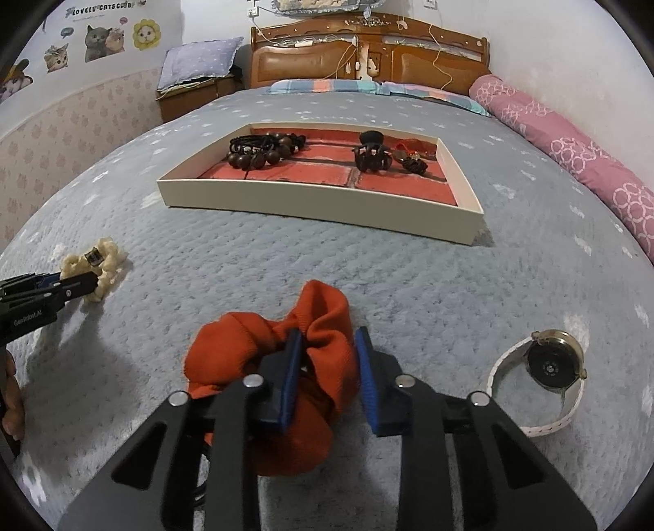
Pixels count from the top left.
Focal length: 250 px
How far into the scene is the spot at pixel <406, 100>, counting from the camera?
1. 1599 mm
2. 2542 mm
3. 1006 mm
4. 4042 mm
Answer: 3
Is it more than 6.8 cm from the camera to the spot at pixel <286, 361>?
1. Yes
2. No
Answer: 1
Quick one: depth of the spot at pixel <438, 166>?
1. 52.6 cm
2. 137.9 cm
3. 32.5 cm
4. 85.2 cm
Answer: 3
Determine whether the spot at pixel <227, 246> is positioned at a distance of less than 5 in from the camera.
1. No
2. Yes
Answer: 1
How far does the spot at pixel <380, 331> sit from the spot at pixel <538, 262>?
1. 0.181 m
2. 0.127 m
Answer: 1
